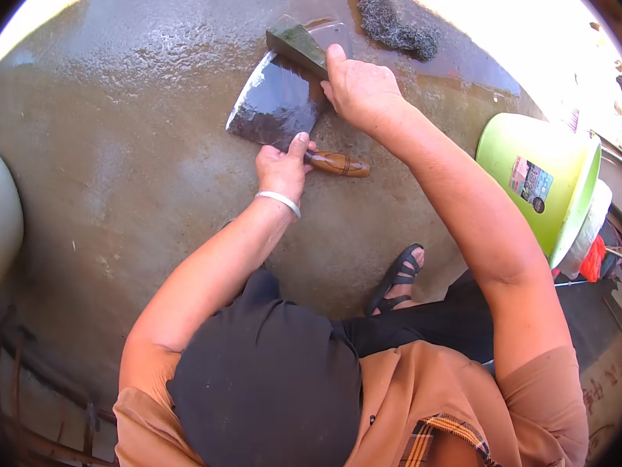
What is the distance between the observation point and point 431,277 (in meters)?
0.68

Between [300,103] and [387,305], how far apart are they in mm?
494

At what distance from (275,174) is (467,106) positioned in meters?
0.45

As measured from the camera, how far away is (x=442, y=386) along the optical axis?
0.452 feet

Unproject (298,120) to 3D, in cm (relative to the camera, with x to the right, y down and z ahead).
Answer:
(-1.7, -16.2, 31.5)

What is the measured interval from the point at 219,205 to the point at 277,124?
6.43 inches

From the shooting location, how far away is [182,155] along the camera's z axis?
0.31 m

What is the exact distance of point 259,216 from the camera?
0.855 feet

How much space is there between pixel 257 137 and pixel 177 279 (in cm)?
21.9

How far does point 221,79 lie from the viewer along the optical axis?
0.27m

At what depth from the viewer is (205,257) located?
224 millimetres

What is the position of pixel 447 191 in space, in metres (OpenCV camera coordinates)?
(0.129, -0.040, 0.196)

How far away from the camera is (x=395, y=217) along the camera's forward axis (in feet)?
1.65

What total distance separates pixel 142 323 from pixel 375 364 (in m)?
0.22

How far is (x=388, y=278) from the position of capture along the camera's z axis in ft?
1.95

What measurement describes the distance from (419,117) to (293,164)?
0.16 metres

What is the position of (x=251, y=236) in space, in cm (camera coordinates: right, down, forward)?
(-6.4, 0.4, 25.2)

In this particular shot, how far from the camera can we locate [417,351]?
0.20 meters
